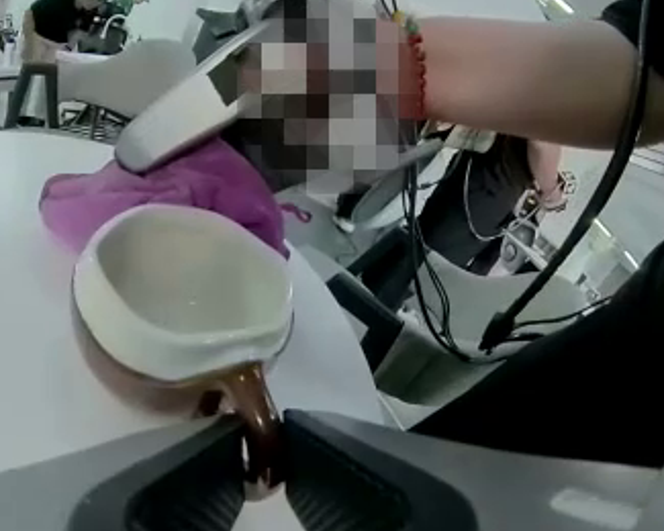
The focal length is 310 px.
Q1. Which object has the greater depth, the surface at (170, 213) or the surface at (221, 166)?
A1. the surface at (221, 166)

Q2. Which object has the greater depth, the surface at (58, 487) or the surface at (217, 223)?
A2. the surface at (217, 223)

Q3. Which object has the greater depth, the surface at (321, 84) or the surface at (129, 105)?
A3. the surface at (129, 105)

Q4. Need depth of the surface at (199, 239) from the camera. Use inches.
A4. I'd estimate 4.9 inches.

